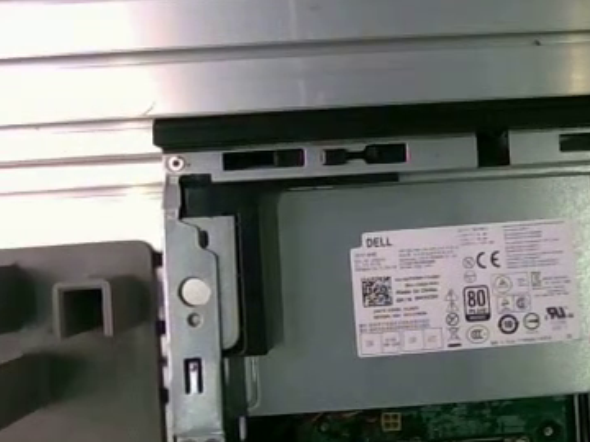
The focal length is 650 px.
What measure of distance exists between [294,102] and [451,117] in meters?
0.186

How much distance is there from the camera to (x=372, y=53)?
38.1cm

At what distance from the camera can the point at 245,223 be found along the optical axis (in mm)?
213

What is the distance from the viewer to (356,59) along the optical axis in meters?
0.381

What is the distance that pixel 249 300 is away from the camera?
0.212m

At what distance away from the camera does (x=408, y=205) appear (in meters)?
0.220

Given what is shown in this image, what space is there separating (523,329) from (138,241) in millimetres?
239

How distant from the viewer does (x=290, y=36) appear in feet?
1.263

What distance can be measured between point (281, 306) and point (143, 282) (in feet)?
0.595

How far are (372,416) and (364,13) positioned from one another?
23.2cm

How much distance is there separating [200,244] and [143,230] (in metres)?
0.187

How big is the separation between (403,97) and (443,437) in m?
0.196

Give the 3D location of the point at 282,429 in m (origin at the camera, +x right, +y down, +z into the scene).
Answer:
(-0.006, 0.111, 0.348)

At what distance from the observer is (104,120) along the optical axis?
1.289 feet

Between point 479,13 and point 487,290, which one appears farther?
point 479,13

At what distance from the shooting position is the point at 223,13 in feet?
1.274

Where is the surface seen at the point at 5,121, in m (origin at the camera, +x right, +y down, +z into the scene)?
(-0.169, -0.059, 0.398)

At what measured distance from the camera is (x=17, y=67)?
398 millimetres

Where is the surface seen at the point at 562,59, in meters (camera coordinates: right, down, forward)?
(0.160, -0.097, 0.372)

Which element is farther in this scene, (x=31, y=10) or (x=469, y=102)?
(x=31, y=10)

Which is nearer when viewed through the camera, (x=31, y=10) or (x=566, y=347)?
(x=566, y=347)
